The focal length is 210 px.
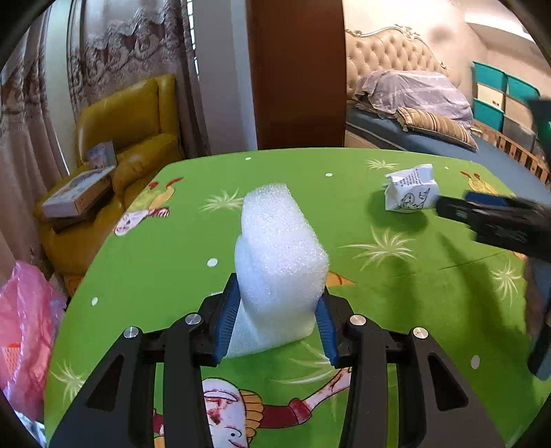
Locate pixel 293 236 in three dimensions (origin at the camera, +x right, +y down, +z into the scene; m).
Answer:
(0.006, 0.004, 0.091)

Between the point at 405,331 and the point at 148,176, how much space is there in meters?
0.920

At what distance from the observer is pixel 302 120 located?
1.839 feet

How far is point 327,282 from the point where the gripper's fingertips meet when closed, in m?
0.055

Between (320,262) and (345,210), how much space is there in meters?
0.166

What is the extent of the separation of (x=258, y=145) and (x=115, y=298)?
55.3 centimetres

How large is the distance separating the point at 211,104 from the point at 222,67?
0.878 ft

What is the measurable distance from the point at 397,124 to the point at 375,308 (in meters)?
1.401

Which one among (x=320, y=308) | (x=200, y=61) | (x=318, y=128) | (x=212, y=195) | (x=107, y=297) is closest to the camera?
(x=320, y=308)

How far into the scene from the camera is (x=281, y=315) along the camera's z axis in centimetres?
9.9

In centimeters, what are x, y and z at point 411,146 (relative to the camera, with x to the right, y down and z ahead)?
(74.9, -45.7, 96.7)

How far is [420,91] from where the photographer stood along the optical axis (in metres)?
1.123

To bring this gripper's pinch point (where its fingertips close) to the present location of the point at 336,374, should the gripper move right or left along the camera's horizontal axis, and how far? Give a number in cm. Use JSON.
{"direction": "right", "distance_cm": 3.8}

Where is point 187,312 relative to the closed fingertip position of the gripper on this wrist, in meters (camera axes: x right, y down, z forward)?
(-0.074, 0.034, 0.021)

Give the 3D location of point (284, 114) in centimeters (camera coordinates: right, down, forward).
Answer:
(1.8, -31.8, 54.2)

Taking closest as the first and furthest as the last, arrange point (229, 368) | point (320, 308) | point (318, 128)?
point (320, 308) → point (229, 368) → point (318, 128)

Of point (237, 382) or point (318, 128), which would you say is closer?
point (237, 382)

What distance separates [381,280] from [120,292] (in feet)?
0.817

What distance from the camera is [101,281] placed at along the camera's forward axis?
175 mm

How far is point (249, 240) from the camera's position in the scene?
92 mm

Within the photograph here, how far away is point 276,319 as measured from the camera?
10.2 centimetres

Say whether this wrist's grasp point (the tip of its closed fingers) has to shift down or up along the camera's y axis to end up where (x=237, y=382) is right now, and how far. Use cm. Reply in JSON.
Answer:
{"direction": "down", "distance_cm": 6.6}

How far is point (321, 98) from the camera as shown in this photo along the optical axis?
0.527 m

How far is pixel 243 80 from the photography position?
1.088 m

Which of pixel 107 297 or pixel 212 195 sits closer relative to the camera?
pixel 107 297

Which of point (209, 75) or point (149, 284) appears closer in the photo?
point (149, 284)

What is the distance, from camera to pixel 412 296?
144 mm
